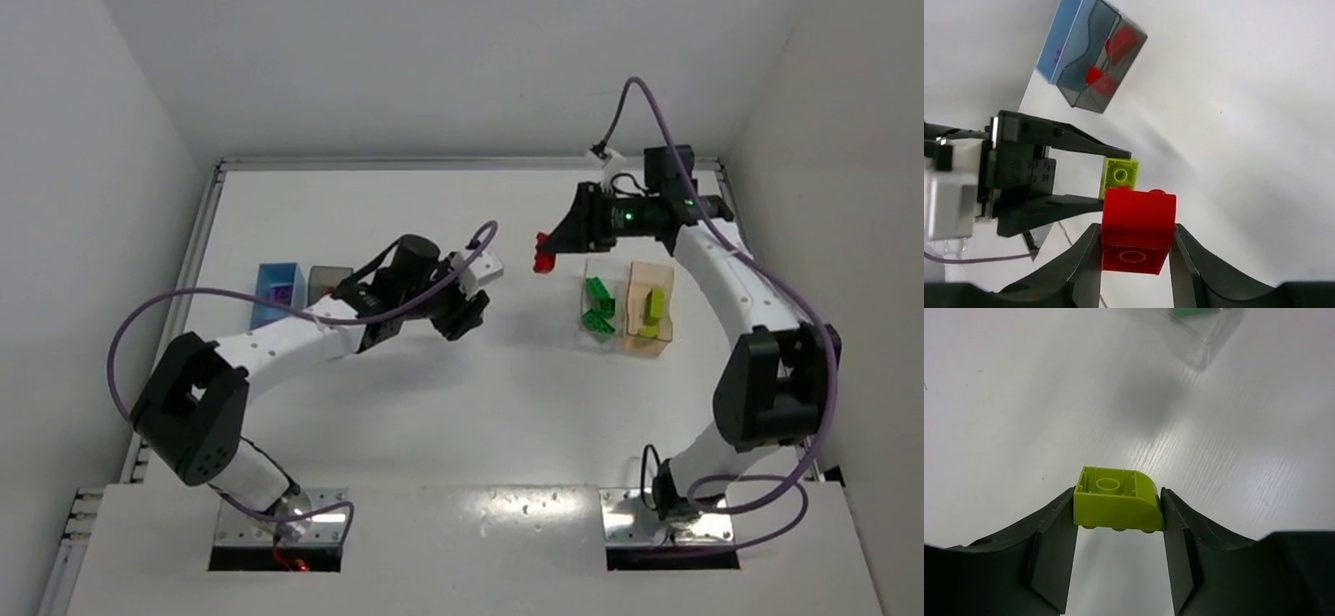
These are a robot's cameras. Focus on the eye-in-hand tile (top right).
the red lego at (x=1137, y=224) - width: 1.2 inches
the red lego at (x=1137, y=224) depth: 5.0 inches
